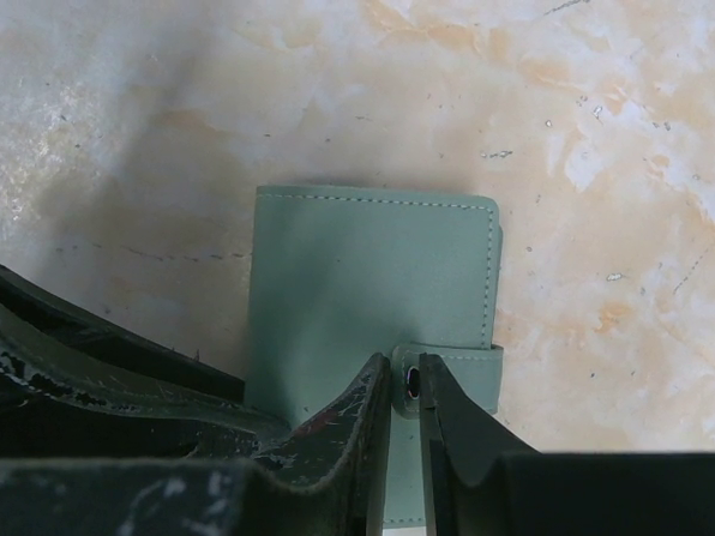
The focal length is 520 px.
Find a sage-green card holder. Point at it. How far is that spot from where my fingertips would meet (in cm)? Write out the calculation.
Where the fingertips would meet: pixel (406, 362), depth ≈ 14.9 cm
Sage-green card holder: pixel (376, 264), depth ≈ 15.0 cm
Forward = object depth - fingertip depth = 15.0 - 14.9 = 0.1 cm
Right of the fingertips ≈ -0.9 cm
Down from the fingertips ≈ -2.8 cm
Straight-line distance = √(forward² + right² + down²) = √(0.1² + (-0.9)² + (-2.8)²) = 2.9 cm
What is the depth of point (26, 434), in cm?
8.1
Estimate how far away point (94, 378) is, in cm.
8.8
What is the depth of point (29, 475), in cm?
3.3
